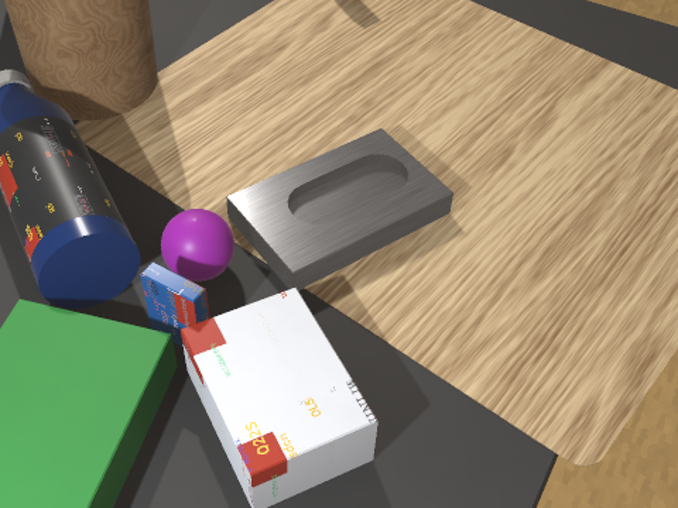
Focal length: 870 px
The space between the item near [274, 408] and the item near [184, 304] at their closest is 0.2 inches.
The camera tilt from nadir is 42°.
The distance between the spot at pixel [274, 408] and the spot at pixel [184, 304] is 3.0 inches.
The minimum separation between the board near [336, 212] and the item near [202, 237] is 0.6 inches.
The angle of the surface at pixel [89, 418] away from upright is 90°.
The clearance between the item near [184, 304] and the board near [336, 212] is 2.3 inches.
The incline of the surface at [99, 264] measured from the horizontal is 90°.
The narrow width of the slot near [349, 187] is 1.5 inches.
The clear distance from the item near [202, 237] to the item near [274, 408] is 1.8 inches.
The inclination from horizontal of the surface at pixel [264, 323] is 0°.
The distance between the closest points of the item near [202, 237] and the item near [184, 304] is 0.8 inches.
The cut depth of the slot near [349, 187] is 0.3 inches.
